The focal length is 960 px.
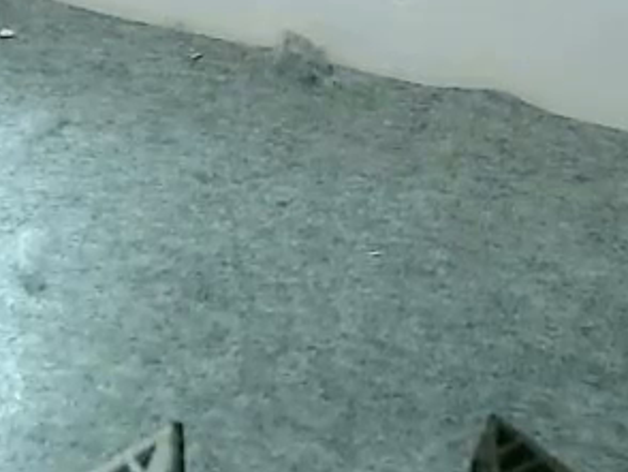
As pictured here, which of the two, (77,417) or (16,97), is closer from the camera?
(77,417)

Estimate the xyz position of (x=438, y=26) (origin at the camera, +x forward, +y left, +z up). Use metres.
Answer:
(0.489, -0.062, 0.104)

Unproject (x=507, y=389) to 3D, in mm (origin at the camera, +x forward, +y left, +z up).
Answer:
(318, -64, -51)

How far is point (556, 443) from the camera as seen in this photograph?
0.984ft

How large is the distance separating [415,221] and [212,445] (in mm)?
147

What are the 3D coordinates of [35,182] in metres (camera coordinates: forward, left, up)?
(0.405, 0.118, 0.022)

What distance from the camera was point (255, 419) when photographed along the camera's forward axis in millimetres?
299

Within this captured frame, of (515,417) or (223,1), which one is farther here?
(223,1)

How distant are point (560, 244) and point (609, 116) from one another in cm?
12.0

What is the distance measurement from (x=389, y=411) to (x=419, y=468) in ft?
0.08

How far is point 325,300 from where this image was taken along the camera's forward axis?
35.1 centimetres

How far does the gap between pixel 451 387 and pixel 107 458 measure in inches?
4.47

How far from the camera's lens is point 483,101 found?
0.49 metres

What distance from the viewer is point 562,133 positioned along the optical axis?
467mm

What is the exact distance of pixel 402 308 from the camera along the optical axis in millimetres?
350

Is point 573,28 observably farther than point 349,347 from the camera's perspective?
Yes

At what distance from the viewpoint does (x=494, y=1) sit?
47.2cm

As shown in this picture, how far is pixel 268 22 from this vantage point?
20.52 inches

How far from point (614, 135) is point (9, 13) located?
1.083 ft

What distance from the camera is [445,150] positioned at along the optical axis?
1.461 feet
